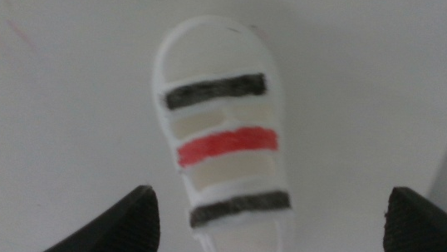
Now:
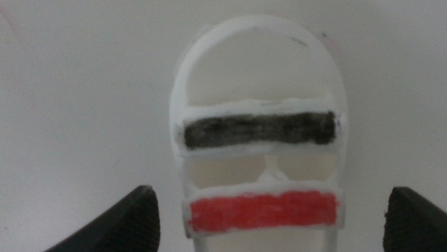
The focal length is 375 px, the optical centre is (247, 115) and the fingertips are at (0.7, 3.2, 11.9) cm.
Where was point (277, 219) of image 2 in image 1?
[236, 146]
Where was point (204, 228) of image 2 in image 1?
[189, 162]
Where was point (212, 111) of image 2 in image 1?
[182, 82]
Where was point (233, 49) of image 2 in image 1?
[188, 43]
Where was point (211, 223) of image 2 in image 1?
[192, 158]
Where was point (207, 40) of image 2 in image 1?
[171, 37]
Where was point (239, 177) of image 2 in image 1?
[207, 125]
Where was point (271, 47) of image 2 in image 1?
[213, 38]
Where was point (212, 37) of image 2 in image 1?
[174, 34]
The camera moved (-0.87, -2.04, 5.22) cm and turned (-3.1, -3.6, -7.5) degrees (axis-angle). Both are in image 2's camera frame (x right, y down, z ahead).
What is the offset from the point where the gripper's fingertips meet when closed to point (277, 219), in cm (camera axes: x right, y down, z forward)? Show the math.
Same point in image 1: (236, 146)
Lens distortion: small
Corrected for the turn = (236, 146) rotated by (3.1, 3.6, 7.5) degrees = (257, 126)
Parallax in y = 126 - 219 = -93 px
Pixels from centre = 126 - 115 = 11 px
Depth = (focal length × move down - pixels from centre × move ahead) / parallax = (375 × (-2.04) - 11 × 5.22) / (-93) = (-765 - 57.42) / (-93) = -822.42 / (-93) = 8.8 cm
Right of the camera = (x - centre x) × depth / focal length = (277 - 247) × 8.8 / 375 = 0.7 cm
Down from the camera = (y - centre y) × depth / focal length = (219 - 115) × 8.8 / 375 = 2.4 cm
From the fingertips = (right, down, depth) - fingertips = (0.7, 2.4, 8.8) - (0.7, 3.2, 11.9) = (0.0, -0.8, -3.1) cm
Between the fingers? maybe
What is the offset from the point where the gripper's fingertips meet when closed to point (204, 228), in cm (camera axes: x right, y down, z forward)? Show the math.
Same point in image 1: (189, 162)
Lens distortion: small
Corrected for the turn = (189, 162) rotated by (3.1, 3.6, 7.5) degrees = (209, 135)
Parallax in y = 135 - 228 = -93 px
Pixels from centre = 135 - 115 = 20 px
Depth = (focal length × move down - pixels from centre × move ahead) / parallax = (375 × (-2.04) - 20 × 5.22) / (-93) = (-765 - 104.4) / (-93) = -869.4 / (-93) = 9.3 cm
Right of the camera = (x - centre x) × depth / focal length = (204 - 247) × 9.3 / 375 = -1.1 cm
Down from the camera = (y - centre y) × depth / focal length = (228 - 115) × 9.3 / 375 = 2.8 cm
From the fingertips = (right, down, depth) - fingertips = (-1.1, 2.8, 9.3) - (0.7, 3.2, 11.9) = (-1.8, -0.4, -2.6) cm
Between the fingers? maybe
